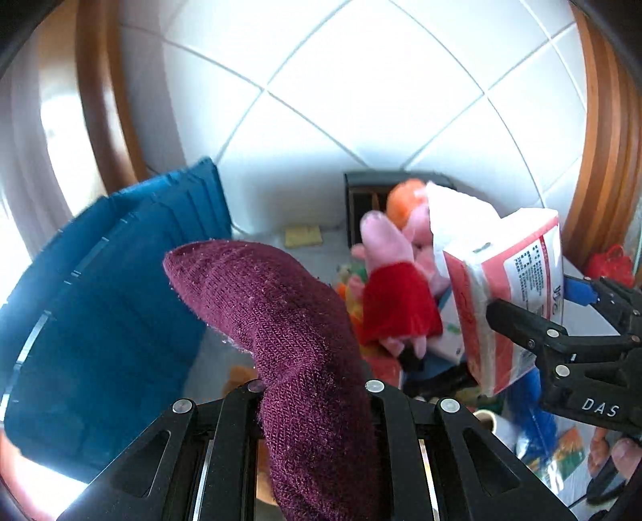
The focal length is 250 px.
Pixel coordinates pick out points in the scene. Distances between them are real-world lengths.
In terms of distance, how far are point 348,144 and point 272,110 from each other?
0.23 meters

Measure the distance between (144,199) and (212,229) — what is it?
0.26m

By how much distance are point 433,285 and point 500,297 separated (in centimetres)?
23.3

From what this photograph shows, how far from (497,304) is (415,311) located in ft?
0.54

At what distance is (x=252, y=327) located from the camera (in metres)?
0.09

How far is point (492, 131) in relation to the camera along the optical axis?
48.7cm

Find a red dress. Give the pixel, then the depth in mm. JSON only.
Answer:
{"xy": [393, 280], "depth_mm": 298}

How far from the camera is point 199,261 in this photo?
0.12 meters

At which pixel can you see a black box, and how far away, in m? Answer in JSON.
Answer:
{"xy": [368, 189], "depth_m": 0.544}

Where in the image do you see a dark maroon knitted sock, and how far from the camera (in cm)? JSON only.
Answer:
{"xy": [273, 304], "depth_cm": 9.4}

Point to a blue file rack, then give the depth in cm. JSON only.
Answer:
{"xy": [112, 280], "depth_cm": 20.6}

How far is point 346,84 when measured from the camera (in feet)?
1.59

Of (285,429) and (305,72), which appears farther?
(305,72)

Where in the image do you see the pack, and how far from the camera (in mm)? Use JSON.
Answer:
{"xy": [509, 288], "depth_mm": 117}

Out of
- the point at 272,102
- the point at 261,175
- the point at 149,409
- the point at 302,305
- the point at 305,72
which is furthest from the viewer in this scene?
the point at 261,175

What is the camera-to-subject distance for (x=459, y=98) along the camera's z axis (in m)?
0.45

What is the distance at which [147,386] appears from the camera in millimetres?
237

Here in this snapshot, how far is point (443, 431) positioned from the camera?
2.18 inches

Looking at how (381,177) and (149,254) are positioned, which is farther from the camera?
(381,177)

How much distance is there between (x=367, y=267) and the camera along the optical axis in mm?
358

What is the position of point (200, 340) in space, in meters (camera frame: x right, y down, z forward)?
(-0.240, 0.139, 0.460)

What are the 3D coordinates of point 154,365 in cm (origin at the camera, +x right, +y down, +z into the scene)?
(-21.3, 12.1, 25.8)
